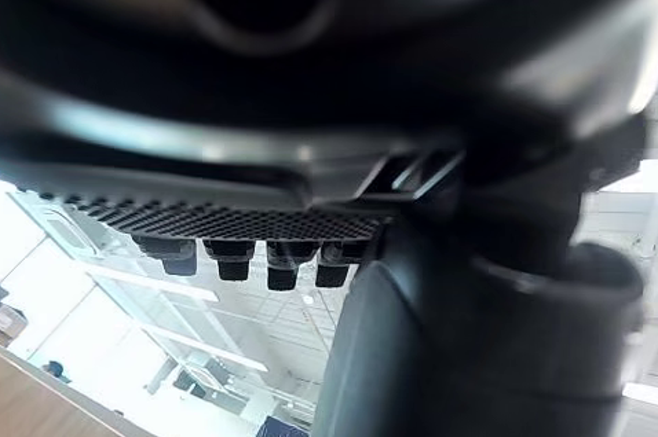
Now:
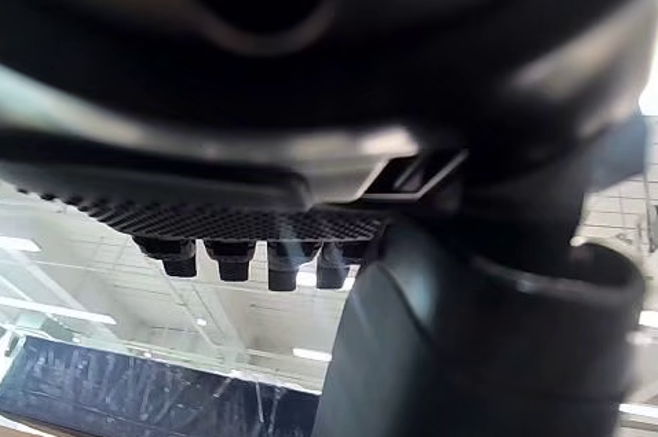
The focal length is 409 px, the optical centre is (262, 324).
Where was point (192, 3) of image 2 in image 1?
on the gripper
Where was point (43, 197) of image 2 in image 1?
on the gripper
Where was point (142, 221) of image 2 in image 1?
on the gripper
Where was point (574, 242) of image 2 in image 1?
on the gripper
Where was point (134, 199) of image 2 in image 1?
on the gripper
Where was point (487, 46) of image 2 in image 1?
on the gripper
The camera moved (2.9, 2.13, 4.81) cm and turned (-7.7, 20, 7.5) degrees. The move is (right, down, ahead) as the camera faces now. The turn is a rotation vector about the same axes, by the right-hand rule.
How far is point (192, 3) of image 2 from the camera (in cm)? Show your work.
In image 1: it moves with the camera, so can't triangulate
Depth by eye ≈ 3.8 cm
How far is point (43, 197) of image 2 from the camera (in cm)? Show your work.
In image 1: it moves with the camera, so can't triangulate
Depth by eye ≈ 6.0 cm
